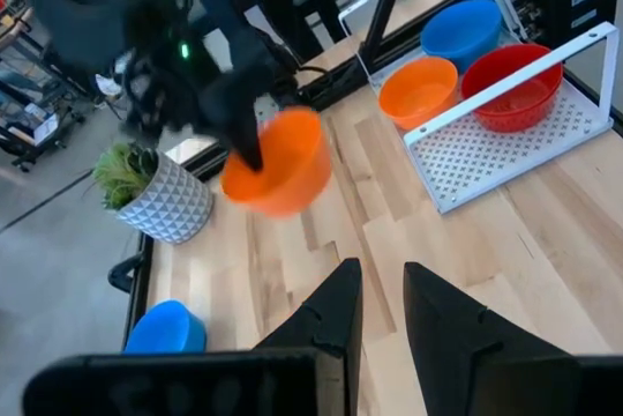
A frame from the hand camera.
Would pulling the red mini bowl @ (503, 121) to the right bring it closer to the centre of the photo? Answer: no
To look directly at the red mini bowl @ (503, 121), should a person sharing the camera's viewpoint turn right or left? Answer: right
